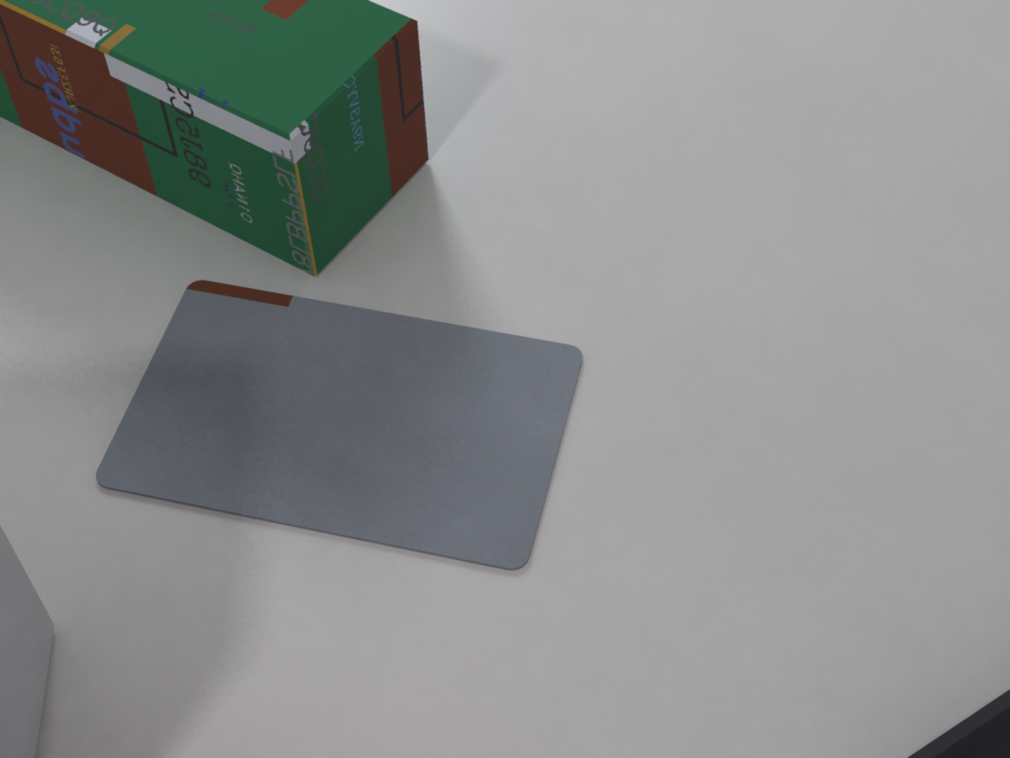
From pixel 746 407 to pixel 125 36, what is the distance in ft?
0.48

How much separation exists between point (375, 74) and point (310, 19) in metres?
0.02

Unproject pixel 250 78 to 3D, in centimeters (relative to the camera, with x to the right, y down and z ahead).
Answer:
(-5.1, -6.0, 29.7)

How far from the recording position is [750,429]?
29.3cm

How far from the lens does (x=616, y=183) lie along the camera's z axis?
0.34 meters

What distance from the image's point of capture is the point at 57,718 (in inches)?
10.19

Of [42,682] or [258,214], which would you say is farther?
[258,214]

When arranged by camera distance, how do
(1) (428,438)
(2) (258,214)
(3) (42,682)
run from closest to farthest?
(3) (42,682)
(1) (428,438)
(2) (258,214)

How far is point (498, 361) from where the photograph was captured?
0.30 m

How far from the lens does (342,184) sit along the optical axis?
312 mm

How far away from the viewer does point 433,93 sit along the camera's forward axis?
0.35 metres

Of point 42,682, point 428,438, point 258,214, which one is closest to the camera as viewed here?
point 42,682

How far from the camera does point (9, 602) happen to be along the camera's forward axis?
0.24m

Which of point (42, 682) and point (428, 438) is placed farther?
point (428, 438)

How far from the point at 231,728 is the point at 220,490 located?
0.05 meters

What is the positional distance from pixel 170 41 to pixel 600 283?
10.2 cm

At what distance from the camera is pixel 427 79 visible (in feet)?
1.17

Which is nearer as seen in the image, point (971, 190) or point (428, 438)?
point (428, 438)

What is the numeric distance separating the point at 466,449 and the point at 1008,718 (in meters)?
0.11

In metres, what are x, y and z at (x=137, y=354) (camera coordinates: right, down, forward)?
(-0.076, -0.005, 0.308)

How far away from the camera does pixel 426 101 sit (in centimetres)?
35.3

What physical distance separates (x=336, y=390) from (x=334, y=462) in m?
0.02

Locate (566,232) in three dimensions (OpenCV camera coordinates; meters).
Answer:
(0.014, -0.032, 0.326)
